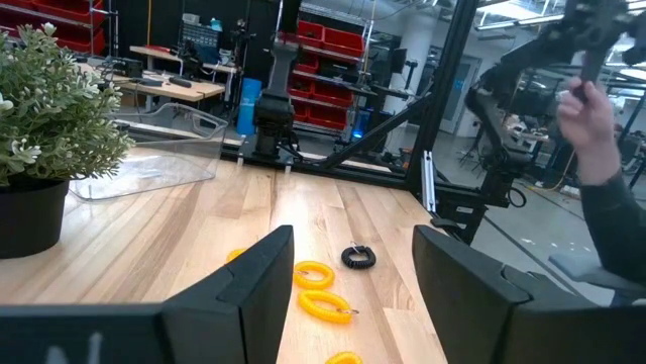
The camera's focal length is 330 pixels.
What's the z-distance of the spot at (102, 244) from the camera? Depth: 0.38 metres.
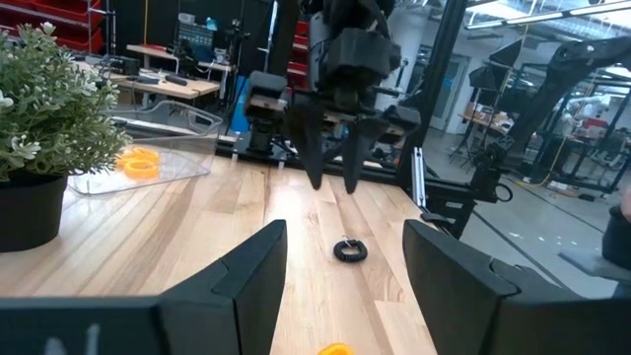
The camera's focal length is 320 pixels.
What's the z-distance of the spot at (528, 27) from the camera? Depth: 4.25 metres.
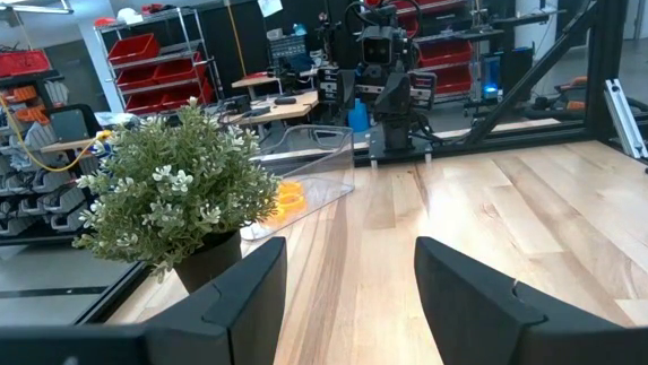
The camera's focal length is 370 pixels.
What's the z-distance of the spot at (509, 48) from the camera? Depth: 3.42 metres.
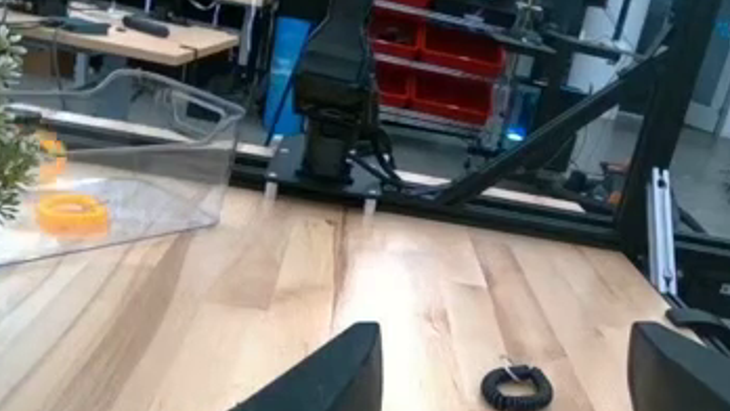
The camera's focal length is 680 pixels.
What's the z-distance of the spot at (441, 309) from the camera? Depth: 0.56 metres.
